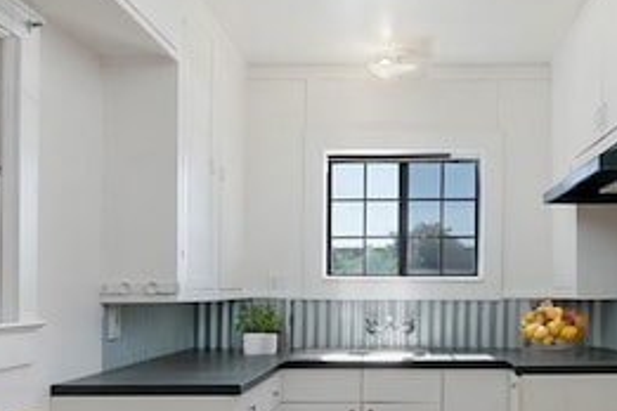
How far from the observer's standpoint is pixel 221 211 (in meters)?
3.59

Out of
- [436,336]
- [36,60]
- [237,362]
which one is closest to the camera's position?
[36,60]

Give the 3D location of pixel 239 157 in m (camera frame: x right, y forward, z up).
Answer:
(-0.34, 3.98, 0.24)

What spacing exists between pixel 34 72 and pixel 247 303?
195 cm

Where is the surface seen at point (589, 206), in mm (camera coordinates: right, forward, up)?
(1418, 3437, -7)

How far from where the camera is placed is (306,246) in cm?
402

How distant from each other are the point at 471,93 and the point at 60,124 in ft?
7.32

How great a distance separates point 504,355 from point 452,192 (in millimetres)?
1014

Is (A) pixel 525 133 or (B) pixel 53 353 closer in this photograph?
(B) pixel 53 353

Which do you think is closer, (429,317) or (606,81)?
(606,81)

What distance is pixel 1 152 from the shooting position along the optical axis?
2357 mm

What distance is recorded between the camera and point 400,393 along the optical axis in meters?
3.28

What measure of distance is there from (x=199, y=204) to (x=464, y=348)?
168cm

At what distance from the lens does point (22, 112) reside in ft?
7.83

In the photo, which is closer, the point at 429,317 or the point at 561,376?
the point at 561,376

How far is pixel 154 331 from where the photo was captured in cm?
350

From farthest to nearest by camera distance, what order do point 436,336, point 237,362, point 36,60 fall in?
point 436,336 → point 237,362 → point 36,60

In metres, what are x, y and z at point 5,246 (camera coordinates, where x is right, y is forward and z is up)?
(-0.91, 2.33, -0.14)

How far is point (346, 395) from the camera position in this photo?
10.9ft

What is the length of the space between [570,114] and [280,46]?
4.99ft

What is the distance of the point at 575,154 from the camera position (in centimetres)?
334

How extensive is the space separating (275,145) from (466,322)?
4.81 feet

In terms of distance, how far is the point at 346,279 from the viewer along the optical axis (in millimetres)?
3981
